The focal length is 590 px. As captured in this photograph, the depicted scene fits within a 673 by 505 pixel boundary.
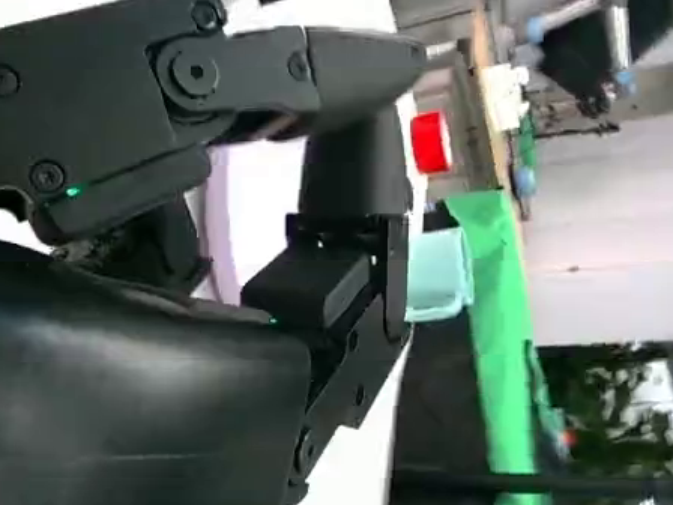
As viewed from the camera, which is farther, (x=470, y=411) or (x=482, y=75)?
(x=482, y=75)

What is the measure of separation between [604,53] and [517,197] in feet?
2.424

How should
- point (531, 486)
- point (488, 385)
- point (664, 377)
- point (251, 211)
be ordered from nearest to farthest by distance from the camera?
point (251, 211)
point (531, 486)
point (488, 385)
point (664, 377)

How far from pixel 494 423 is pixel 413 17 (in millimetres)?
2010

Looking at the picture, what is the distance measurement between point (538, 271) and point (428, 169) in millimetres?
2013

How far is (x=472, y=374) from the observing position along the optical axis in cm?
96.1

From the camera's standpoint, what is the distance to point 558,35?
8.613 feet

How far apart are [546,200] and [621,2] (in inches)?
41.40

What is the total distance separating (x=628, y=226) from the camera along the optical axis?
281.0cm

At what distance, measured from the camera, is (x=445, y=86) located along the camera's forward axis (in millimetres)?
2020

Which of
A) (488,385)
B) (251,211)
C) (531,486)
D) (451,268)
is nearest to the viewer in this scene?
(251,211)

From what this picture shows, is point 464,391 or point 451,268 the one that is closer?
point 451,268

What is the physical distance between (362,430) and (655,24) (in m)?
3.274

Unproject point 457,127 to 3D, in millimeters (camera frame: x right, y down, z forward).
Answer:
(428, -447, 2085)

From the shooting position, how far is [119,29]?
7.1cm

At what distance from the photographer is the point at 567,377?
175.62 inches

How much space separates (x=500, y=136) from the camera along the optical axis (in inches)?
81.64

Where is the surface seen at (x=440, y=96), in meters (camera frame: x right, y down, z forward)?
(0.363, -0.545, 2.042)

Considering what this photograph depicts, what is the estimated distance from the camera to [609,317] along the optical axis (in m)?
2.814

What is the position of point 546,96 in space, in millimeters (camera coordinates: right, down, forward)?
(1076, -803, 3018)

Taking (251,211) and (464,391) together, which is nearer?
(251,211)

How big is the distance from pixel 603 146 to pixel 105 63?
11.823 feet

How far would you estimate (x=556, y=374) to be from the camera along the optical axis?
4.454m
